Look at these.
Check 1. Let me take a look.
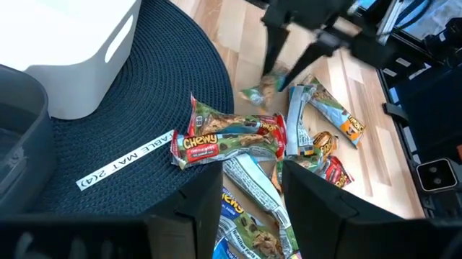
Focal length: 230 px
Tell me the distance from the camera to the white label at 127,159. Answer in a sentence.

It's about 21.2 centimeters away.

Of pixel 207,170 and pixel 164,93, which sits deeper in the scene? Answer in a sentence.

Pixel 164,93 is further away.

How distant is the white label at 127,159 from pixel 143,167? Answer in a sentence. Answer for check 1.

That's roughly 1.6 centimeters.

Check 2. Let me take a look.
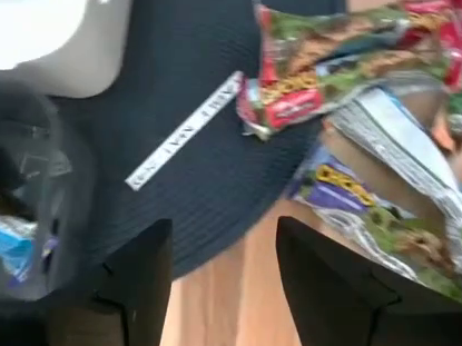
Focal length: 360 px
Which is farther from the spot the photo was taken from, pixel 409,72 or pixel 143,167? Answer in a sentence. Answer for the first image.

Pixel 409,72 is the farther one.

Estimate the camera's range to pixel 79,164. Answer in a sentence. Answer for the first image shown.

It's about 19.5 centimeters away.

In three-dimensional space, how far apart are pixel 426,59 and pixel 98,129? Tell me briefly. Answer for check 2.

Roughly 19.1 centimeters.

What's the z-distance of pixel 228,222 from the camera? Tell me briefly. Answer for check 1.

Approximately 20.3 centimeters.

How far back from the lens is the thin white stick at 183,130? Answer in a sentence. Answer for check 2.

Its depth is about 22.1 centimeters.

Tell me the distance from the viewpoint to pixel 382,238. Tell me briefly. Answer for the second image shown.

Depth: 20.1 centimeters.

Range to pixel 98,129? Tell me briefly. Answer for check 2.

Around 21.8 centimeters.

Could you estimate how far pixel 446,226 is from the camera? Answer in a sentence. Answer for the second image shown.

I'd say 20.1 centimeters.

